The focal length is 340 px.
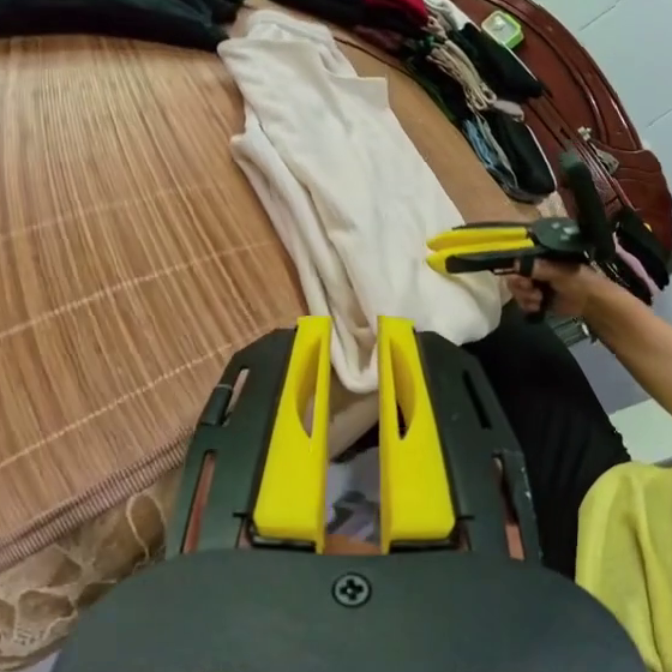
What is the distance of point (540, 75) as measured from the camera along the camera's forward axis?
1169mm

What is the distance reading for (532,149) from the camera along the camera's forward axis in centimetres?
97.1

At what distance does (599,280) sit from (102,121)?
566mm

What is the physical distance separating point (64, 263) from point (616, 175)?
1.898 meters

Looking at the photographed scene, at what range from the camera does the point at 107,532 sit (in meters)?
0.151

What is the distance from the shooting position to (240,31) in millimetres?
460

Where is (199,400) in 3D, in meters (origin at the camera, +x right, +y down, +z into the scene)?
(-0.088, 0.041, 0.206)

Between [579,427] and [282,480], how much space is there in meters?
0.506

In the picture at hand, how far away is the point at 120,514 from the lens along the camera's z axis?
0.158m

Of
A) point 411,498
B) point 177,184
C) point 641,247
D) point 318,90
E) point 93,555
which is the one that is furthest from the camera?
point 641,247

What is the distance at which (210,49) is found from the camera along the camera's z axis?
0.373m

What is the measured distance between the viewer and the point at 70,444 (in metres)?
0.155

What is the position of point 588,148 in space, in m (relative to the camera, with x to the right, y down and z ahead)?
(1.138, -0.848, 1.123)

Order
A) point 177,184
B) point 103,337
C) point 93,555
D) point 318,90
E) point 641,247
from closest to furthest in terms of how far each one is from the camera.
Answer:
1. point 93,555
2. point 103,337
3. point 177,184
4. point 318,90
5. point 641,247

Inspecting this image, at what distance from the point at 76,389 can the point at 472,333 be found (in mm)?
382

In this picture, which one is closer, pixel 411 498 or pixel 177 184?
pixel 411 498

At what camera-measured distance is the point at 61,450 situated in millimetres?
150

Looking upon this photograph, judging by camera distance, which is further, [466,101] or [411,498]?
[466,101]

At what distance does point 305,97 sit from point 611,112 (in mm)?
1676

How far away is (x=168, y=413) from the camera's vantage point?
0.196m

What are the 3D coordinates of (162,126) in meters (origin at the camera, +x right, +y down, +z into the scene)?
(-0.178, -0.210, 0.279)

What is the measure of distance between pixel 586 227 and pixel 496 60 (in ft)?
3.358

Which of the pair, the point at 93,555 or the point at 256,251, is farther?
the point at 256,251
